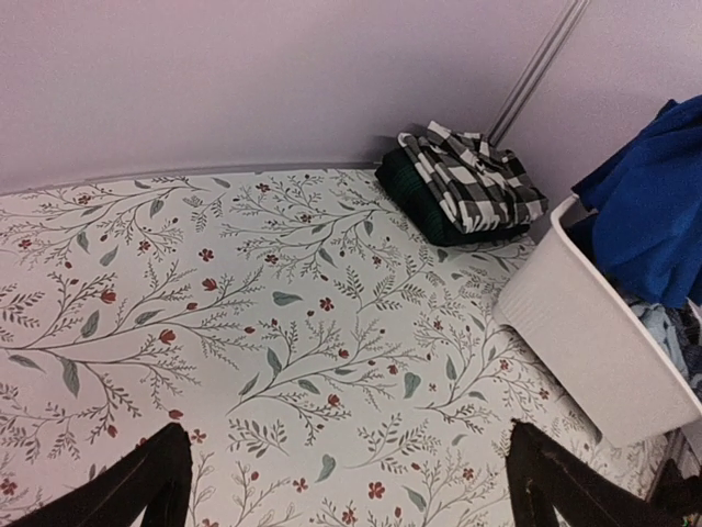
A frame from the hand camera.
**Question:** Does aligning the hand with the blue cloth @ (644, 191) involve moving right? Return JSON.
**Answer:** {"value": true}

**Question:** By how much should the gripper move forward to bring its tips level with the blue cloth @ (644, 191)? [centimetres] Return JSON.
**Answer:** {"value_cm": 25}

